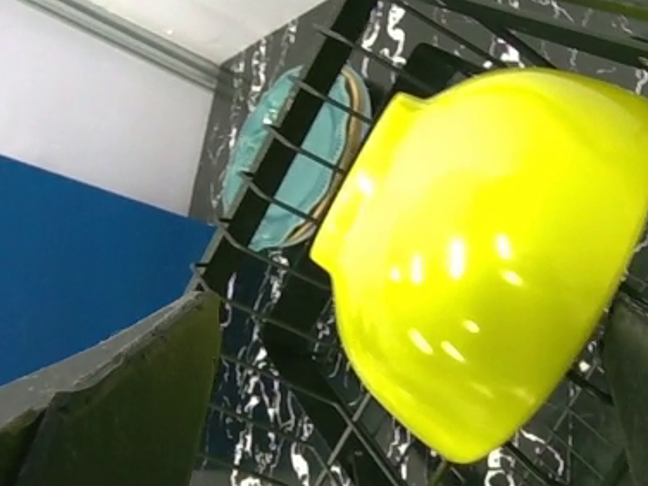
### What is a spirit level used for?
A spirit level is used to check whether a surface is perfectly horizontal or vertical.

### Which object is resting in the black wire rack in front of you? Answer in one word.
Bowl

### Between the point at (478, 448) and the point at (342, 81), which is further from where the shot was taken?
The more distant is the point at (342, 81).

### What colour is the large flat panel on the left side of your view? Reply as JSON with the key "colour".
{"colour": "blue"}

### From where this photo was taken, how far away is the point at (424, 323) (centimeters)?
About 14.8 cm from the camera.

### Looking at this photo, is the point at (345, 35) or the bowl at pixel (492, 252) farther from where the picture was taken?
The point at (345, 35) is the farther one.

### Is the point at (192, 135) less than 48 cm out from the lens? (Y/N)
N

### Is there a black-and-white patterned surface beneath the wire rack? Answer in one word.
Yes

